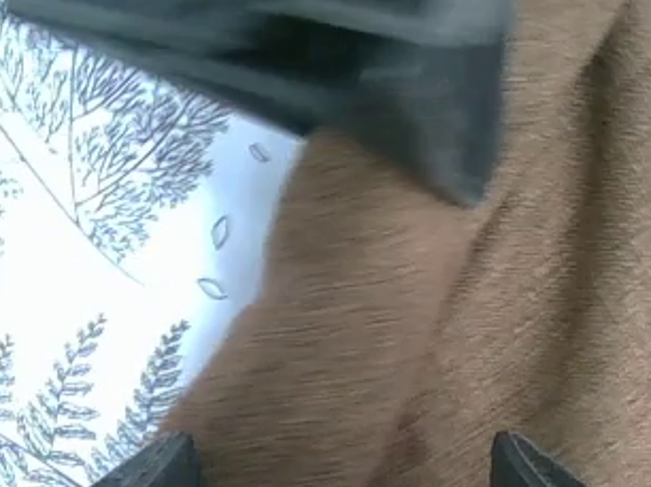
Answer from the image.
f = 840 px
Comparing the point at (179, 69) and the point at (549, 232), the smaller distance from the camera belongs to the point at (179, 69).
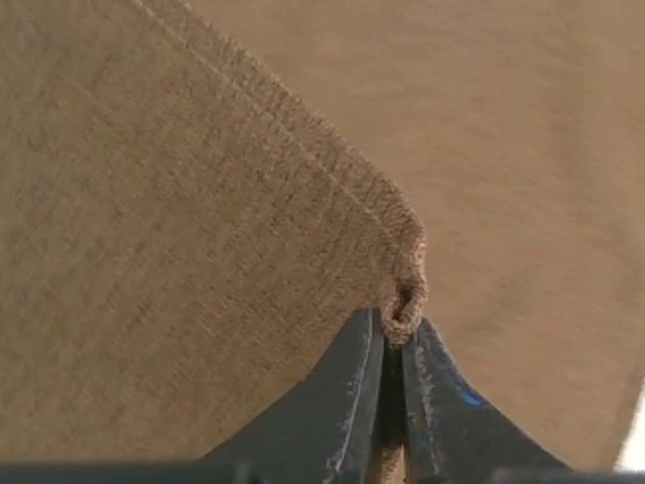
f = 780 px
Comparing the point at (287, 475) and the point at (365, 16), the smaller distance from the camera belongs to the point at (287, 475).
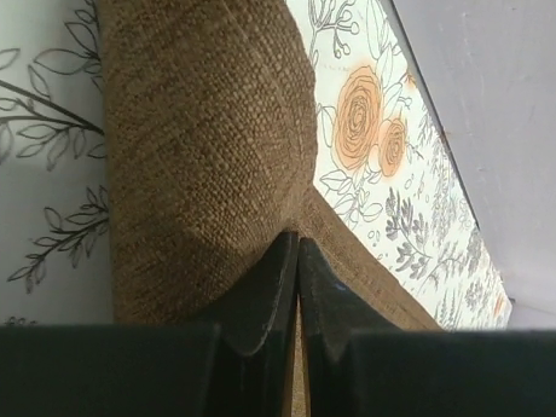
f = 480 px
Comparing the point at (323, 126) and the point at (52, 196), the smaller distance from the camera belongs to the point at (52, 196).
